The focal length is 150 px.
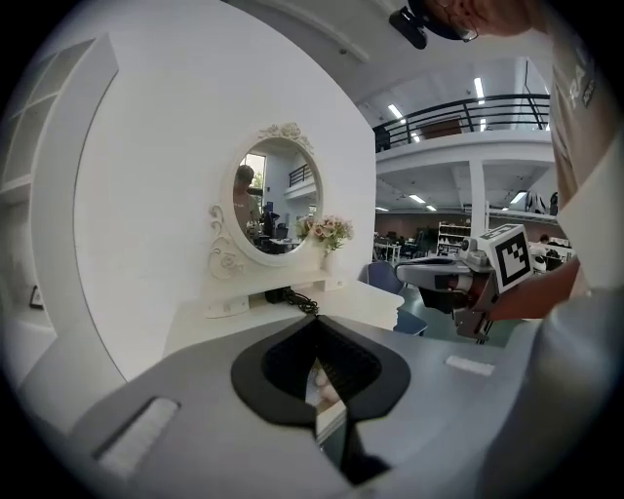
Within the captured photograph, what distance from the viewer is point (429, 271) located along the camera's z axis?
16.7 cm

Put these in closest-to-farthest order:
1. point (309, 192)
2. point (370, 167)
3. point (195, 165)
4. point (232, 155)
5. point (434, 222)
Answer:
point (195, 165) < point (232, 155) < point (309, 192) < point (370, 167) < point (434, 222)

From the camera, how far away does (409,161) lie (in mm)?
2269

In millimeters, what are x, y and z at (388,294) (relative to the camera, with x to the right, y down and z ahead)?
(400, 253, 720)

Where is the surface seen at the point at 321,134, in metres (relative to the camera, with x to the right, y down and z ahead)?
(0.043, -0.645, 0.721)

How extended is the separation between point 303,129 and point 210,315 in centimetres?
94.3

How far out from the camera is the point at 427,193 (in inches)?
161.20

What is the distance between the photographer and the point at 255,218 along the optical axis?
0.62 meters

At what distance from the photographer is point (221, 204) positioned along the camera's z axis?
1.655ft

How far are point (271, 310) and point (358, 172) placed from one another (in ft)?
3.39

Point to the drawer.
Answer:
[326, 395]

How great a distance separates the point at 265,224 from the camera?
651mm

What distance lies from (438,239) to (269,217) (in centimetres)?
702.6

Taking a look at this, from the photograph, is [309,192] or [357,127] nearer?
[309,192]

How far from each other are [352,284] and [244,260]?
2.017 ft

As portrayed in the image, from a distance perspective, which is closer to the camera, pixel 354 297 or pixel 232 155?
pixel 232 155

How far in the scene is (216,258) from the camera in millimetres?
522

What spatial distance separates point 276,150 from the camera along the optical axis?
619mm
